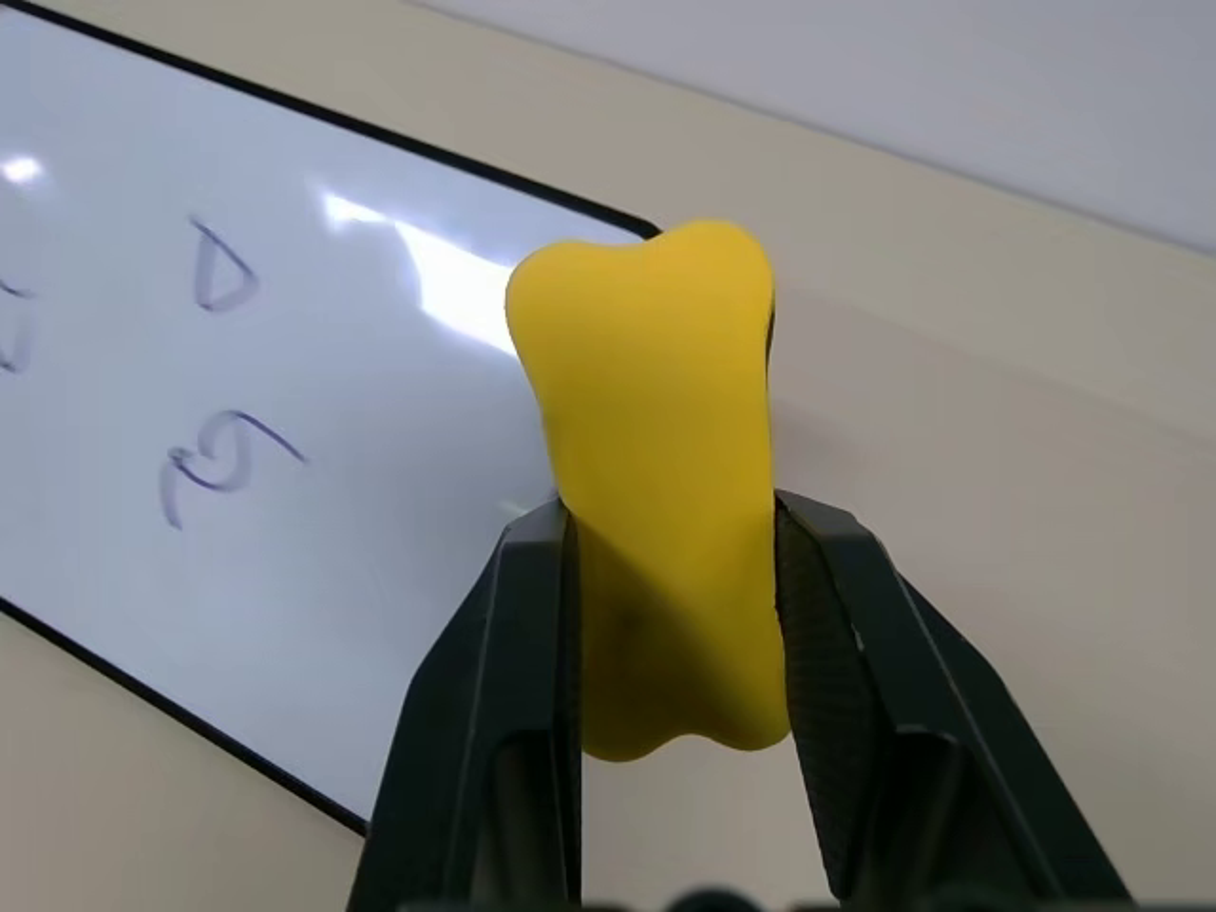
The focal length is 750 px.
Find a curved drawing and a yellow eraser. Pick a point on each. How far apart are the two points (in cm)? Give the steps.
Curved drawing: pixel (179, 466), depth ≈ 24.7 cm
Yellow eraser: pixel (639, 337), depth ≈ 8.9 cm
Gap across the image ≈ 14.4 cm
Depth gap = 24.7 − 8.9 = 15.8 cm
Total distance = √(gap across the image² + depth gap²) = √(14.4² + 15.8²) = 21.4 cm
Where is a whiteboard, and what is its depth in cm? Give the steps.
Pixel: (272, 451)
Opposite edges: (131, 677), (327, 115)
Span in pixels = √((327 − 131)² + (677 − 115)²) = 595 px
Actual span ≈ 19.6 cm
Depth = focal length × actual span / span in pixels = 750 × 19.6 / 595 = 24.7 cm
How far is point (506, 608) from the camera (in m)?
0.072
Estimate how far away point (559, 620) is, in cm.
7.1
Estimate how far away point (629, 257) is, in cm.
9.1
